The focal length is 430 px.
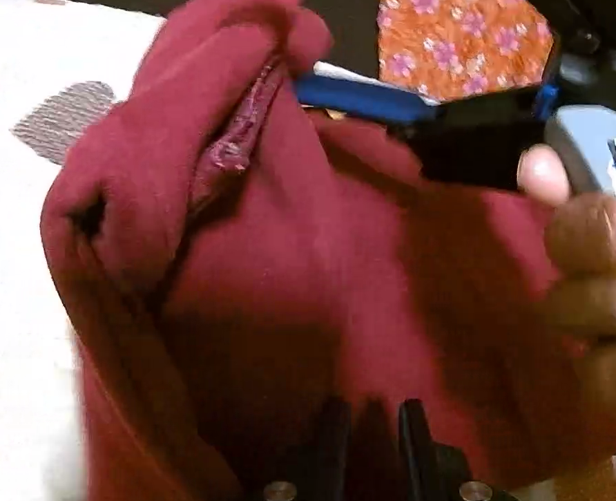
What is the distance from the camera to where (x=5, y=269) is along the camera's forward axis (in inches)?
6.24

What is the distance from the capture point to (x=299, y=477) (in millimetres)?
79

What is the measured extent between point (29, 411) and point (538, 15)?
56.9cm

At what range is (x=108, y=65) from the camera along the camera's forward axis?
26.4 cm

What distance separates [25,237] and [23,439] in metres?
0.095

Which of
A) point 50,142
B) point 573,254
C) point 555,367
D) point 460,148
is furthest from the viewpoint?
point 50,142

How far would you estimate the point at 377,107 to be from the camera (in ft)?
0.571

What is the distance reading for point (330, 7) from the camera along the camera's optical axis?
0.404 metres

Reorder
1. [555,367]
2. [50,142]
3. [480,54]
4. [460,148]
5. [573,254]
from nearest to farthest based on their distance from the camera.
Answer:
[573,254] < [555,367] < [460,148] < [50,142] < [480,54]

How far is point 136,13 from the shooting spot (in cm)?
34.6

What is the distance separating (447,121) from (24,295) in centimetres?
18.9

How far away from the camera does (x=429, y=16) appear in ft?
1.364

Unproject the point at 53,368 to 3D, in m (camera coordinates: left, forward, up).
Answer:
(0.102, 0.142, -0.041)

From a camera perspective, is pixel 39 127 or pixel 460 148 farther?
pixel 39 127

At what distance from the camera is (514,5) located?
1.285ft

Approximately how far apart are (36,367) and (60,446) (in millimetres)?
33

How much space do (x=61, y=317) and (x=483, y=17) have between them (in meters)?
0.489

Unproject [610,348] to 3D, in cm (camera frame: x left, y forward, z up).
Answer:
(-7.1, 8.1, -2.1)

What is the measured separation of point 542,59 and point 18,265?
56.0 centimetres

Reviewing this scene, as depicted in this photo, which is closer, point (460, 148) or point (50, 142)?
point (460, 148)

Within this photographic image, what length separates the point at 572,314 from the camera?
0.093m

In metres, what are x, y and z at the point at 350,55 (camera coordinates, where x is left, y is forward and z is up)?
(-0.041, 0.448, 0.222)

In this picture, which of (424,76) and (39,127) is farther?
(424,76)
